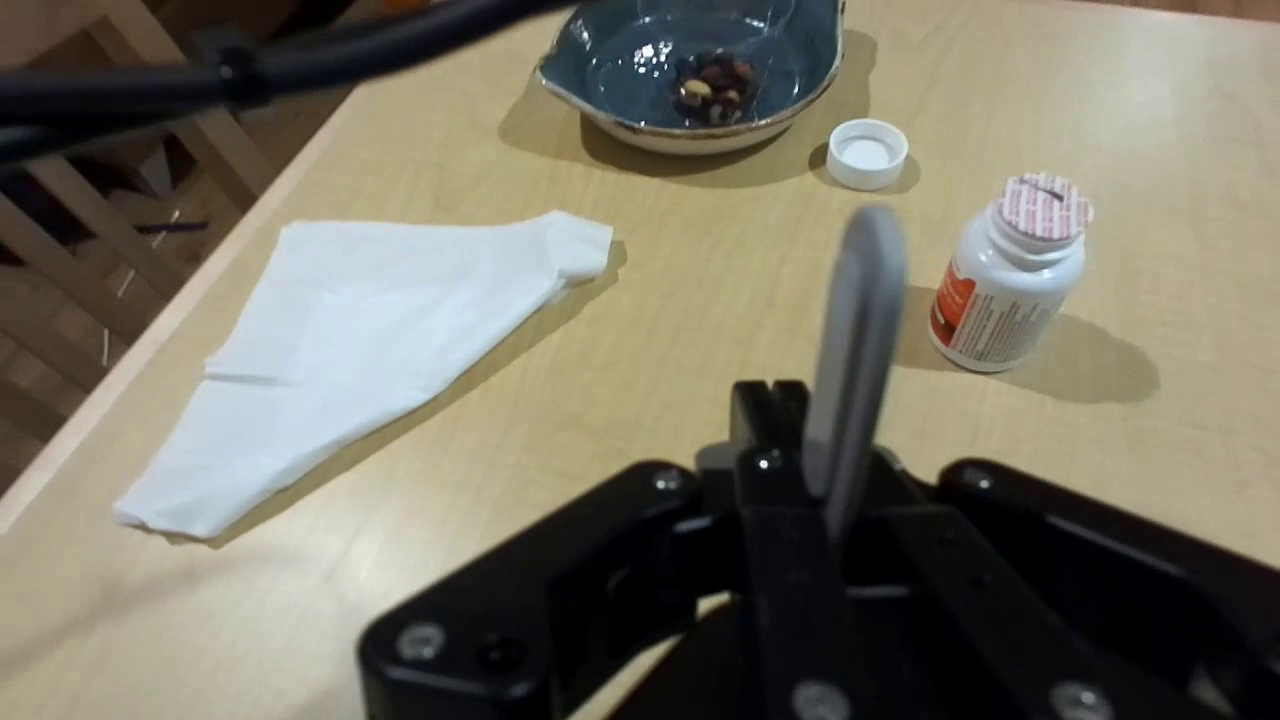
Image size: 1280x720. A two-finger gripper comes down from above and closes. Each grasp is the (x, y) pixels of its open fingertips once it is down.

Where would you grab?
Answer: [[809, 153], [921, 170]]

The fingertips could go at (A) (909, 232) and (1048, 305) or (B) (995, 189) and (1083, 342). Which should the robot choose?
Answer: B

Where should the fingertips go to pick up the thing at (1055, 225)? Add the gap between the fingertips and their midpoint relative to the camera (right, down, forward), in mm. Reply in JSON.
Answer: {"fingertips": [[925, 285], [1105, 240]], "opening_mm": 84, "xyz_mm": [161, -43, 319]}

